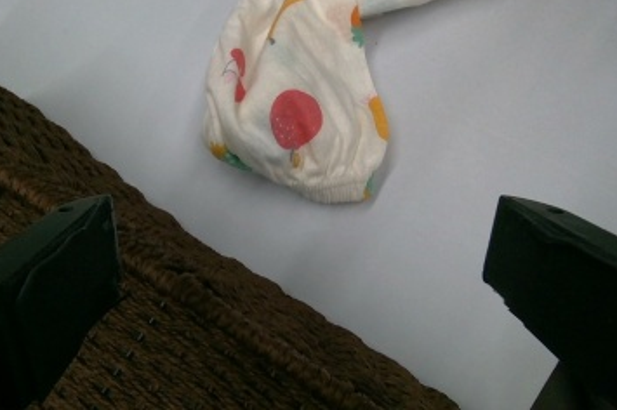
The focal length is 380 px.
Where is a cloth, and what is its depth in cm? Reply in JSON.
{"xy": [296, 119], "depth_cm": 19.9}
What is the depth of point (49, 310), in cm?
6.6
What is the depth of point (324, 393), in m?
0.10
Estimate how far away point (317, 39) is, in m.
0.22
